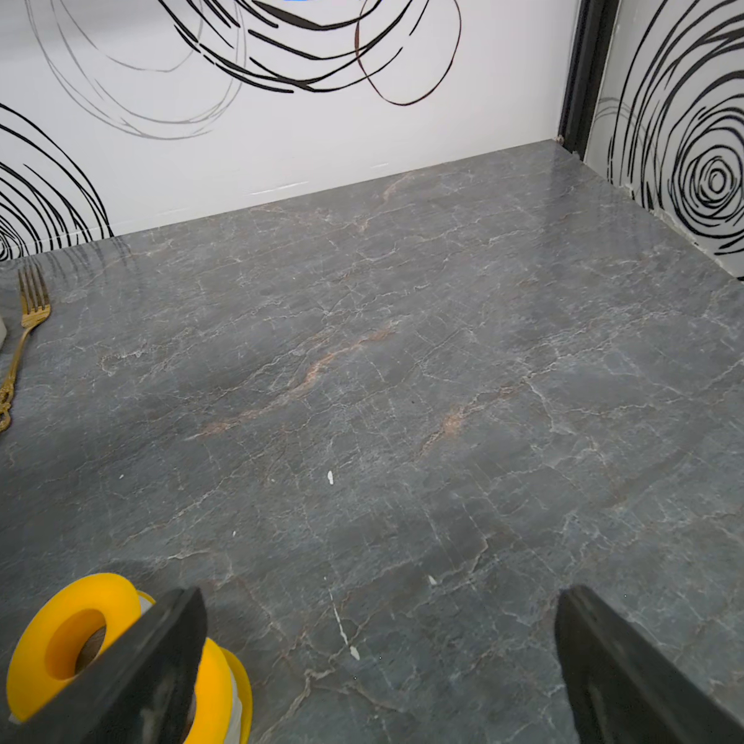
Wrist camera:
The TCP must translate sideways to align with the spools at (67, 599), by 15.5cm to the left.
Moving straight along its axis, the tool tip reaches the level of the gold fork at (15, 367) after 26.1cm.
Aligning the TCP with the gold fork at (15, 367) requires a shift to the left.
Measured along the approach axis, the fingertips are short of the spools at (67, 599) by 7.3cm.
